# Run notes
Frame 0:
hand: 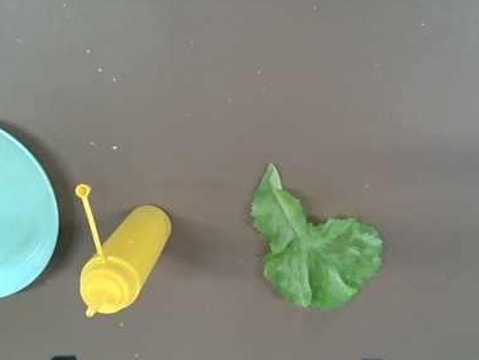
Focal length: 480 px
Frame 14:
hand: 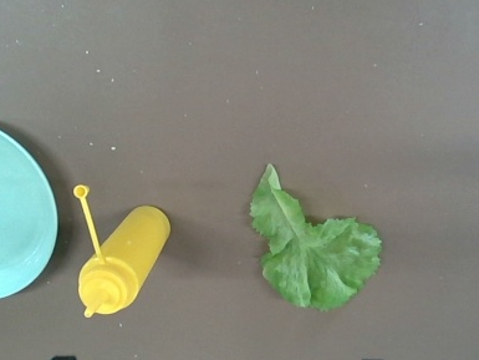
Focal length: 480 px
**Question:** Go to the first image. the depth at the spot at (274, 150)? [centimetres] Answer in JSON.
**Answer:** {"result_cm": 48.8}

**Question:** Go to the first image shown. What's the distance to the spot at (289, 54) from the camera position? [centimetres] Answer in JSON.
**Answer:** {"result_cm": 46.4}

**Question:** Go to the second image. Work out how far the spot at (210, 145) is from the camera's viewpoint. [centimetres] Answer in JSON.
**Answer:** {"result_cm": 49.0}

